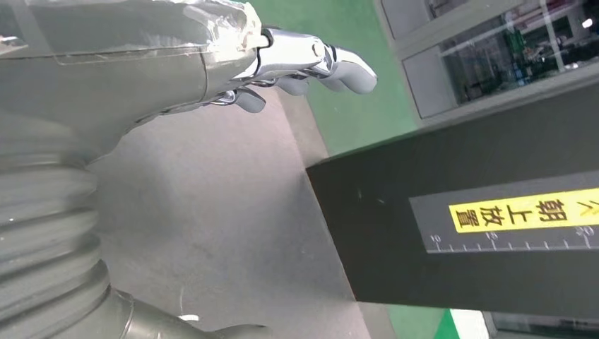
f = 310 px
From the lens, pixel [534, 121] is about 0.17 meters away.
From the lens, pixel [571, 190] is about 0.17 meters away.
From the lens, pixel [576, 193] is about 0.17 meters away.
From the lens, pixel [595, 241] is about 0.17 meters away.
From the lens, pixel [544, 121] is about 0.17 meters away.
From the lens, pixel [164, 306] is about 0.18 meters away.
